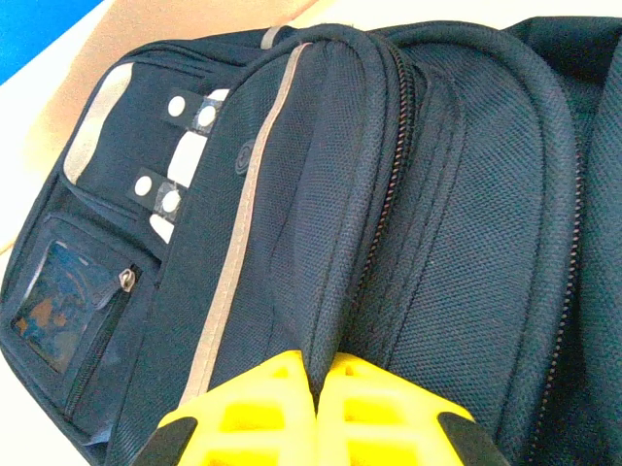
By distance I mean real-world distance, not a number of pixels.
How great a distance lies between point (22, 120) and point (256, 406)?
456mm

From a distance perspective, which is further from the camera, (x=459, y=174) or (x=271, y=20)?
(x=271, y=20)

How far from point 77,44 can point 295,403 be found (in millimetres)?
429

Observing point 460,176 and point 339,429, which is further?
point 460,176

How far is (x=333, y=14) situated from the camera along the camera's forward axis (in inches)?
17.30

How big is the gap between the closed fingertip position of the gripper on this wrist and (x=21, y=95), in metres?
0.436

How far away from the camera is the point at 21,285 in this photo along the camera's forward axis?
0.298 meters

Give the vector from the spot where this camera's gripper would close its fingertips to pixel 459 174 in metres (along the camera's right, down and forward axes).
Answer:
(0.035, -0.049, 0.001)

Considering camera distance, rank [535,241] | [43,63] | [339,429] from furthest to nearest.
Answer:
[43,63]
[535,241]
[339,429]

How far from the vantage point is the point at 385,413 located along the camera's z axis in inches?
2.79

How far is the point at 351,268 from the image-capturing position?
0.084m

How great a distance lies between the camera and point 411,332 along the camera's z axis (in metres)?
0.088

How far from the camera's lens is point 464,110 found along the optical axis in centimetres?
9.9

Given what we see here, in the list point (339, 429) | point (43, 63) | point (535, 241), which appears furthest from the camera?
point (43, 63)

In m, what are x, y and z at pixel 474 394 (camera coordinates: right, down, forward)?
(0.034, 0.034, 0.079)

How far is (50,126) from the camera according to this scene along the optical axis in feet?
1.348

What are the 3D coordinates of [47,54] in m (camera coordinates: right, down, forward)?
(-0.251, -0.167, 0.359)

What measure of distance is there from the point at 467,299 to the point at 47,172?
510 millimetres

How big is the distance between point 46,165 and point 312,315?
482 millimetres

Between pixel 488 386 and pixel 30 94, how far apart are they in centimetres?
46.7

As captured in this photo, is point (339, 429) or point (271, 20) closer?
point (339, 429)

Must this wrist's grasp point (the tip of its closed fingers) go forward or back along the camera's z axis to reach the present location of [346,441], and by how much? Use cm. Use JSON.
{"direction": "back", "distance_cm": 3.6}

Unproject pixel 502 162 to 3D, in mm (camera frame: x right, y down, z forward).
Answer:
(46, -16, 91)

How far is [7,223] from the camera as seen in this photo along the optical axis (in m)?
0.470

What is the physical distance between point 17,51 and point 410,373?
43.7 centimetres

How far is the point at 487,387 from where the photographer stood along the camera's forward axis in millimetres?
79

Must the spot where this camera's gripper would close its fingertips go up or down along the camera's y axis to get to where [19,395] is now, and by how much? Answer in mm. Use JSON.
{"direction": "down", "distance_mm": 143}
